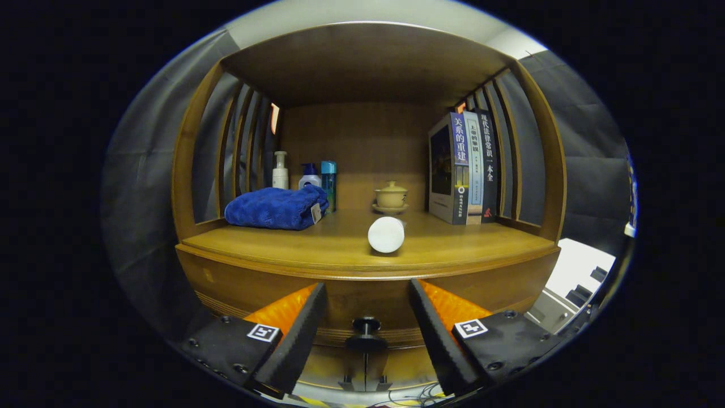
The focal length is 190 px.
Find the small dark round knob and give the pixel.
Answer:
(366,324)

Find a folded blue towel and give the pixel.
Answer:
(276, 208)

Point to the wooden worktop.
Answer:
(453, 249)

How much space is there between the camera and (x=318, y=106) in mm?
634

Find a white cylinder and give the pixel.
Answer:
(386, 234)

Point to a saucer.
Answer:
(391, 210)
